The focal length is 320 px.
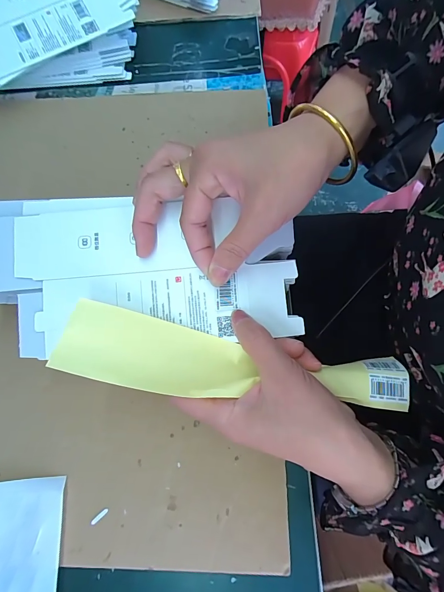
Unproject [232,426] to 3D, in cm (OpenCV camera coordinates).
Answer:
(0.7, 8.9, 21.4)

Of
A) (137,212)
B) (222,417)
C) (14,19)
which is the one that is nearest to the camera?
(222,417)

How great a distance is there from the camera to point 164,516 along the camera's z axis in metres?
0.252

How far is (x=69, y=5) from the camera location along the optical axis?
40.5 centimetres

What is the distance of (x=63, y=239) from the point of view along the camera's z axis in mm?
260

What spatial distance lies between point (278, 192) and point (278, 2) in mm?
1202

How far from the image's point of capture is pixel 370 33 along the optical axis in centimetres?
22.8

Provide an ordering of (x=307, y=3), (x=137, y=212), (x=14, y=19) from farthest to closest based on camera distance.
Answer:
(x=307, y=3) → (x=14, y=19) → (x=137, y=212)

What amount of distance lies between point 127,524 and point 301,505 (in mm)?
139

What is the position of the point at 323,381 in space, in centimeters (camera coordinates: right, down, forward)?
(7.6, 6.3, 23.6)

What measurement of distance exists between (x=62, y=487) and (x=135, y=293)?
17.0cm

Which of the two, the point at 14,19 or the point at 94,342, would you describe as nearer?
the point at 94,342

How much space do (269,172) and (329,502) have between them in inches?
9.45

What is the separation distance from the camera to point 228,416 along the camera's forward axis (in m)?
0.216

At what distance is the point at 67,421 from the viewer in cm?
27.9

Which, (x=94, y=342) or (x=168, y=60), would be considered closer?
(x=94, y=342)

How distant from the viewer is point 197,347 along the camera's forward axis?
24.3cm

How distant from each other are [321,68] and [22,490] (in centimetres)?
39.6

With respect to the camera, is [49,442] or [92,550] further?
[49,442]

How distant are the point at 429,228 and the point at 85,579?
0.355 m

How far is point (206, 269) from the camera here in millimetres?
240

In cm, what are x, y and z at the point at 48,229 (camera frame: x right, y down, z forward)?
(-14.3, -5.5, 26.1)

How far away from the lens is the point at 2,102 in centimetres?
43.2
